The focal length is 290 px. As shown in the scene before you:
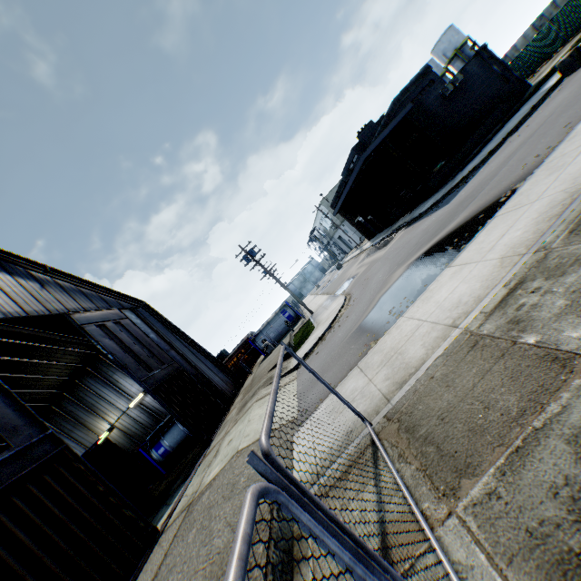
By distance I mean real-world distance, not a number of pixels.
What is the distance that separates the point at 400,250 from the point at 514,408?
578 inches

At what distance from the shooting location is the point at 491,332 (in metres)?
4.46

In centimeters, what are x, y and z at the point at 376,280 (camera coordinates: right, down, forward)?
(477, -58, 1616)

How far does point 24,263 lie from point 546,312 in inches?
894

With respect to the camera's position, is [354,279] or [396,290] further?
[354,279]

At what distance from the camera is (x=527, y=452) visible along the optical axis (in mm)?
2740

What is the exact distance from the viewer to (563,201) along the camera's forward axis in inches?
222

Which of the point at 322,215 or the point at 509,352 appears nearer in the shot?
the point at 509,352

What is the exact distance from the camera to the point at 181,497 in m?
11.3

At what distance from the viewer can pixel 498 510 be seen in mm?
2576

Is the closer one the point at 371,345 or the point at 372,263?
the point at 371,345

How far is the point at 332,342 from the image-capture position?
13469 mm

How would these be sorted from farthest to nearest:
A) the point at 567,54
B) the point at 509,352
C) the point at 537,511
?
the point at 567,54 → the point at 509,352 → the point at 537,511

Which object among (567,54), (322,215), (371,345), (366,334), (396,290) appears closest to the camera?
(371,345)

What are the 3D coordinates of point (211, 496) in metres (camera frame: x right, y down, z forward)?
(-2.21, 5.78, 8.17)

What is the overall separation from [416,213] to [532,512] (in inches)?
859

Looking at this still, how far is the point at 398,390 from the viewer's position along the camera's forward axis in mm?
5363

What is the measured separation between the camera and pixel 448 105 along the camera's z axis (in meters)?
22.4

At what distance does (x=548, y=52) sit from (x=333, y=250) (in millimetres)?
45163

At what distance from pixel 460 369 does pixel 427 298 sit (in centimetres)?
347

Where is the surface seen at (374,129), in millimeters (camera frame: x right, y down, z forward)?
(8798, -16883, 30438)

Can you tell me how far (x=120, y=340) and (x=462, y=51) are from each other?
5931 centimetres

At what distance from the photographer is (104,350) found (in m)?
15.6
